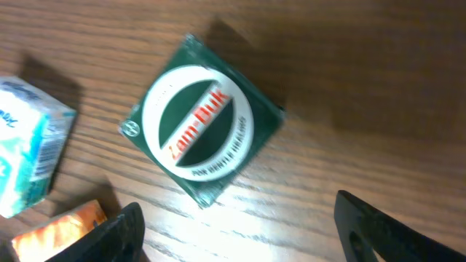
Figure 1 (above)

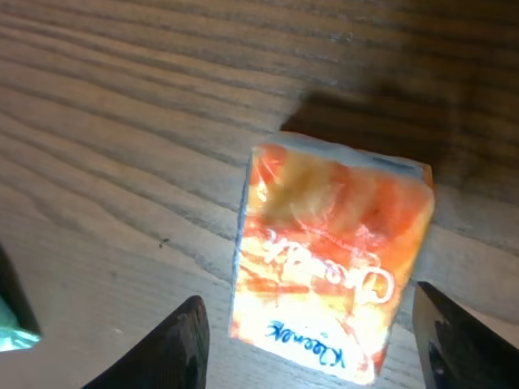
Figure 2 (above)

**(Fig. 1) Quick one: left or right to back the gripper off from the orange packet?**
right

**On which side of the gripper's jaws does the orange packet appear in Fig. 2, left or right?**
right

